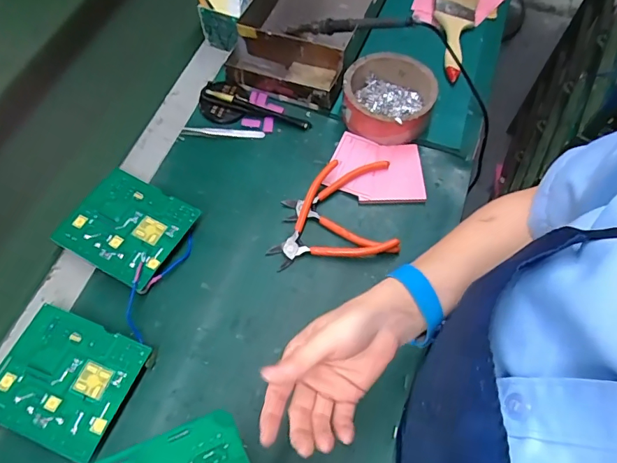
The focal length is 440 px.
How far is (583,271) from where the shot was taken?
0.723 ft

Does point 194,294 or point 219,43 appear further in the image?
point 219,43

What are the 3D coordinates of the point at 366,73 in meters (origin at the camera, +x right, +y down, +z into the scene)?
(0.082, -0.223, 0.624)

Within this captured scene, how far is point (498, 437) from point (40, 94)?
0.695 meters

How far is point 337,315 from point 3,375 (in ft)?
1.170

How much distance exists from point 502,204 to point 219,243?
322 millimetres

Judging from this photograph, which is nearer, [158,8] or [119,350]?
[119,350]

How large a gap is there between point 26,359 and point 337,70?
50.0 centimetres

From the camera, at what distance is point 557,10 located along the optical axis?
80.20 inches

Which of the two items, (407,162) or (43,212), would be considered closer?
(407,162)

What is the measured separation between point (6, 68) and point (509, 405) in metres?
0.776

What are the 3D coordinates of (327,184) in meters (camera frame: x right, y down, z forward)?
(0.025, -0.061, 0.577)

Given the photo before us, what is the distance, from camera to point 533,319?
0.240m

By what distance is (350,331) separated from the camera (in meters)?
0.306

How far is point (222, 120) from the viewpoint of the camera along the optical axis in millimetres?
614

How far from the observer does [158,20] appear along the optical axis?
669mm

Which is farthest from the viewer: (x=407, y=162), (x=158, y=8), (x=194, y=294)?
(x=158, y=8)

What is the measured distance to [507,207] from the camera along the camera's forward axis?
0.381 m

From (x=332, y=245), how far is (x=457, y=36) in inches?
16.98

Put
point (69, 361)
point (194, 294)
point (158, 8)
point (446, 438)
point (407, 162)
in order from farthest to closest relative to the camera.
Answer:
point (158, 8) > point (407, 162) > point (194, 294) > point (69, 361) > point (446, 438)

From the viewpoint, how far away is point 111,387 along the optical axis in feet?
1.459

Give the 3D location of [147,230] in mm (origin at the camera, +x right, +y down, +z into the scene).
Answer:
(-186, -1, 520)

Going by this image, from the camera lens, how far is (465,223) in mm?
375
